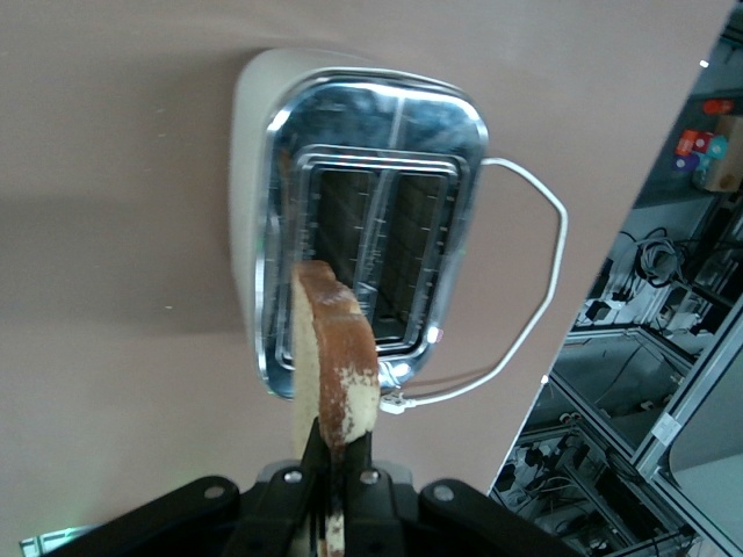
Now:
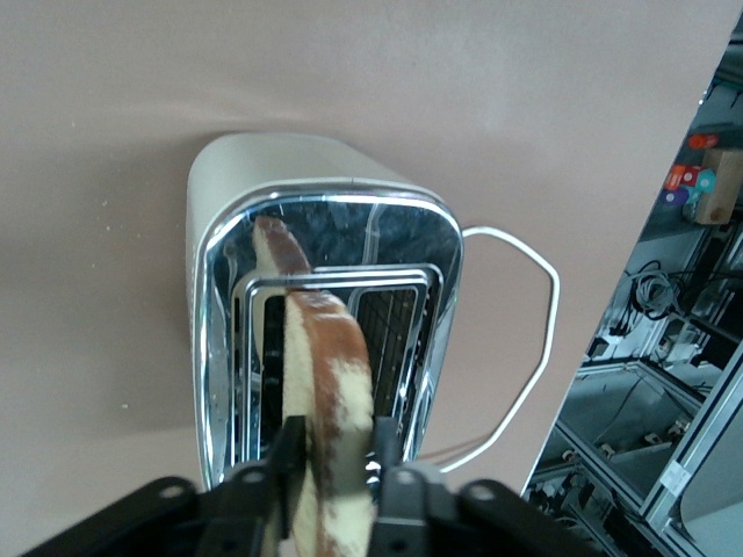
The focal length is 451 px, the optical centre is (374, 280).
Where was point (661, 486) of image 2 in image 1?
[652, 437]
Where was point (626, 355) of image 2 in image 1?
[627, 321]
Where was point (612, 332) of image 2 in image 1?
[615, 297]
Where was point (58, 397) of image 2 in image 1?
[112, 293]
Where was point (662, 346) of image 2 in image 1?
[663, 315]
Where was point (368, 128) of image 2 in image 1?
[397, 53]
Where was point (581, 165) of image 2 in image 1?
[593, 103]
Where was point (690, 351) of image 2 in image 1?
[690, 320]
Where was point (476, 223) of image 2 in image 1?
[494, 154]
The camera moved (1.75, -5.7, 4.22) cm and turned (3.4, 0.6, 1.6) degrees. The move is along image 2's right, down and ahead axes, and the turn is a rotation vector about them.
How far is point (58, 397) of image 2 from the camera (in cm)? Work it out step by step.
Match in image 1: (112, 293)
Lens distortion: small
Without the rotation = (112, 293) rotated by (-3.4, -0.6, -1.6) degrees = (105, 327)
Shift in y = 327 - 397 = -70 px
Pixels from centre = 327 - 280 = 47 px
Depth = (focal length · move down - pixels from centre · move ahead) / shift = (451 · (-5.7) - 47 · 4.22) / (-70) = (-2570.7 - 198.34) / (-70) = -2769.04 / (-70) = 39.6 cm
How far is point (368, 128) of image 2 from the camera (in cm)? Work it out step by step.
Match in image 1: (397, 53)
Lens distortion: small
Without the rotation = (397, 53) rotated by (-3.4, -0.6, -1.6) degrees = (386, 85)
Shift in y = 85 - 128 = -43 px
Pixels from centre = 85 - 280 = -195 px
Depth = (focal length · move down - pixels from centre · move ahead) / shift = (451 · (-5.7) - (-195) · 4.22) / (-43) = (-2570.7 - (-822.9)) / (-43) = -1747.8 / (-43) = 40.6 cm
